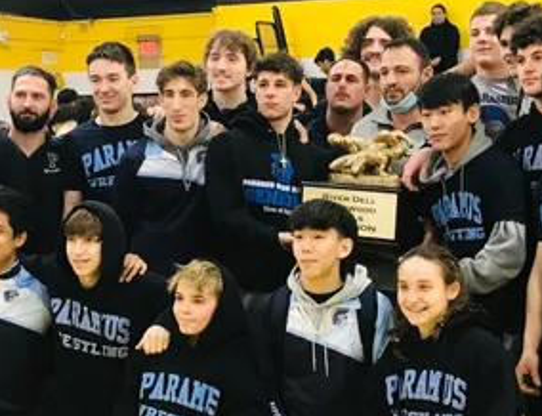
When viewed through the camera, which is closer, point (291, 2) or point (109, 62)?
point (109, 62)

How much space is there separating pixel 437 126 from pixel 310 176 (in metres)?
0.65

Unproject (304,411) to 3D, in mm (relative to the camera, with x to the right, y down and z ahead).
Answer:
(111, 676, 3746)

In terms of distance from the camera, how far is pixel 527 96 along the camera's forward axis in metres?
4.17

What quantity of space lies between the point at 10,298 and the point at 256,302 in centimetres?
90

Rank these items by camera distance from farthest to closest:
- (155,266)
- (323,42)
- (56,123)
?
(323,42), (56,123), (155,266)

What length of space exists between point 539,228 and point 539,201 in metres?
0.14

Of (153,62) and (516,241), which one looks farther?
(153,62)

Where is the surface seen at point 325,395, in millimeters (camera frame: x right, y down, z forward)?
(179, 619, 3714)

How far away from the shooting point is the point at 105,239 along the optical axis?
3.93 meters

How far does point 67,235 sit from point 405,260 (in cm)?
123

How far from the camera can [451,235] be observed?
3.92 metres

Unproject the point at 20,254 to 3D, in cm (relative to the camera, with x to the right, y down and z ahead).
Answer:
(-96, 18, 431)

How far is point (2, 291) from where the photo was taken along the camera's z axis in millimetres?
4086

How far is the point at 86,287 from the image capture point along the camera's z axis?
4.00m

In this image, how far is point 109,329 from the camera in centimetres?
402

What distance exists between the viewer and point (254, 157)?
4.24 meters

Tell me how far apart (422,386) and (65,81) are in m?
16.1

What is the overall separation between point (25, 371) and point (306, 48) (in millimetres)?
11987

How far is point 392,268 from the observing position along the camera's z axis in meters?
4.09

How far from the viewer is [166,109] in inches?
170

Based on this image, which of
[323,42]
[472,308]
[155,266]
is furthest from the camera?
[323,42]

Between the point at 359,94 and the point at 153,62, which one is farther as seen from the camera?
the point at 153,62
